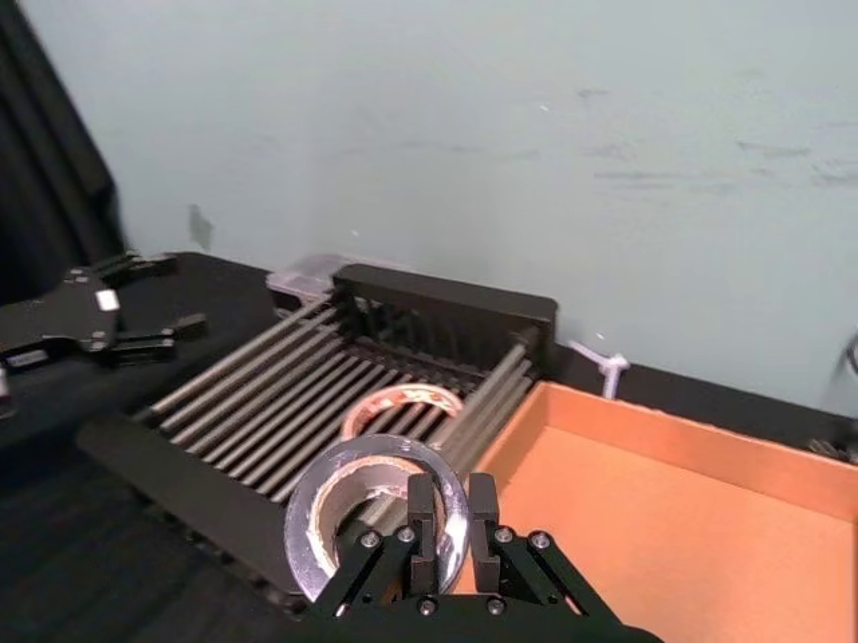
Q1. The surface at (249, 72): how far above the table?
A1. It's 25.5 centimeters up.

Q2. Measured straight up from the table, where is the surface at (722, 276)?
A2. It's 8.9 centimeters up.

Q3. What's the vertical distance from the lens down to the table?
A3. It's 27.8 centimeters up.

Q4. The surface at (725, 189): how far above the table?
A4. It's 15.3 centimeters up.

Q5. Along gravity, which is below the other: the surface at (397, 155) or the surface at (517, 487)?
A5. The surface at (517, 487) is lower.

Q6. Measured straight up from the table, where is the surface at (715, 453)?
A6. It's 2.1 centimeters up.

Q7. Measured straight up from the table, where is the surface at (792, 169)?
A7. Its height is 16.8 centimeters.

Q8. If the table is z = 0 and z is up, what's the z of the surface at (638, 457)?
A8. Its height is 0.0 centimeters.

